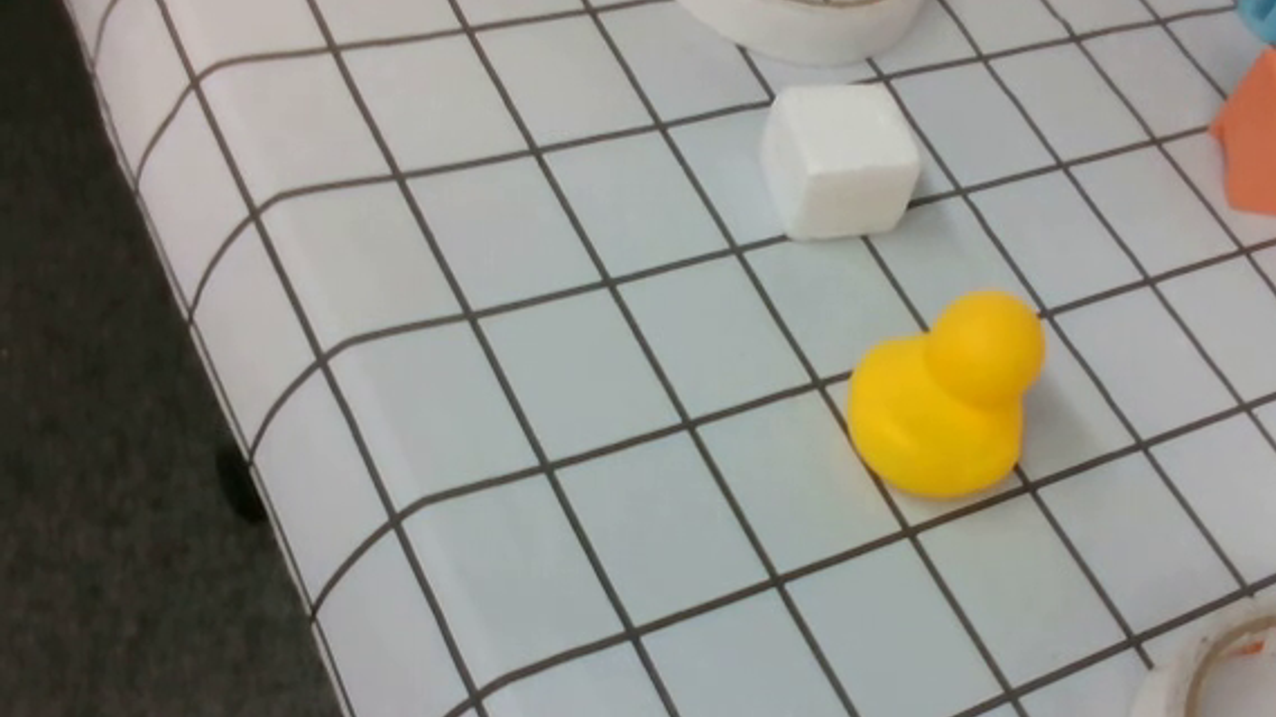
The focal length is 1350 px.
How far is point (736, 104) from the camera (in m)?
0.44
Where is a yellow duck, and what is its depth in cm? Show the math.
Location: (934, 404)
Opposite edges: (915, 494), (965, 296)
Apparent span = sqrt((965 - 915)^2 + (494 - 296)^2) = 204 px
Real span ≈ 5.4 cm
Distance = focal length * real span / apparent span = 1350 * 5.4 / 204 = 35.7 cm
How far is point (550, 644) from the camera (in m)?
0.32
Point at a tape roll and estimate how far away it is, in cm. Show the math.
Location: (790, 28)
Opposite edges: (685, 7), (920, 7)
Apparent span = 920 - 685 = 235 px
Real span ≈ 8.2 cm
Distance = focal length * real span / apparent span = 1350 * 8.2 / 235 = 47.1 cm
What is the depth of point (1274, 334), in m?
0.43
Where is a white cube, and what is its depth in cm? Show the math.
Location: (839, 151)
Opposite edges: (763, 162), (918, 162)
Apparent span = 918 - 763 = 155 px
Real span ≈ 4.7 cm
Distance = focal length * real span / apparent span = 1350 * 4.7 / 155 = 40.9 cm
